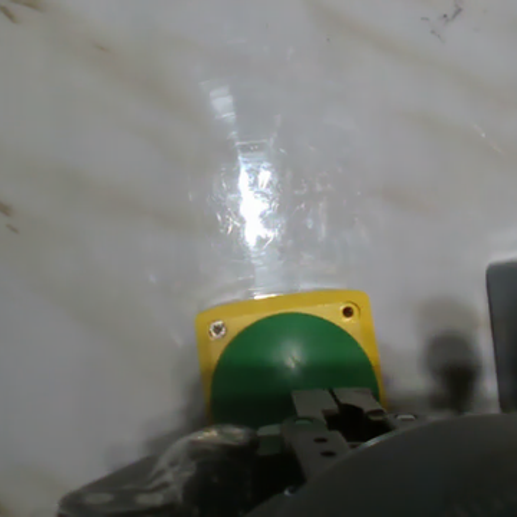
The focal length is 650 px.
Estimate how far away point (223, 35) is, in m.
0.327
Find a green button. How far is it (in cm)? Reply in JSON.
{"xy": [293, 352], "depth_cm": 23.4}
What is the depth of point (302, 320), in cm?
23.6
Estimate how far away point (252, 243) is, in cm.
32.2
